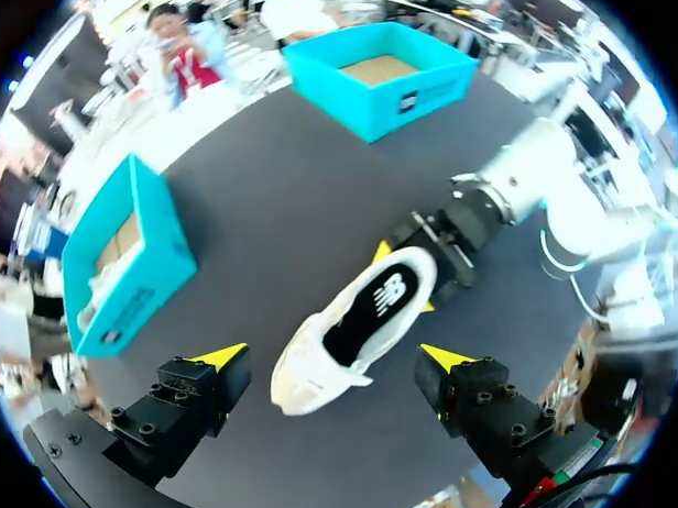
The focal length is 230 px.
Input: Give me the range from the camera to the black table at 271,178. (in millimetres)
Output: 423
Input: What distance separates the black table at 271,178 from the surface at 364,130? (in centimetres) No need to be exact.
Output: 21
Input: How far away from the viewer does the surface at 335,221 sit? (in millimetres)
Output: 391
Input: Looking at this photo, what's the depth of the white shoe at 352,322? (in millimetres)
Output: 302
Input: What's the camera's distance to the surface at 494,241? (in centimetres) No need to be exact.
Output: 37
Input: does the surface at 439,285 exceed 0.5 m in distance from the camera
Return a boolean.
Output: false
